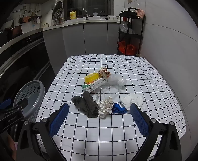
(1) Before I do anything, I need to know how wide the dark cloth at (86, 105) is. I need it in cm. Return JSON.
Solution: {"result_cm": 9.0}
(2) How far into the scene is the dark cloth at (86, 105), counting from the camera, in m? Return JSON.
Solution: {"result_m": 0.237}
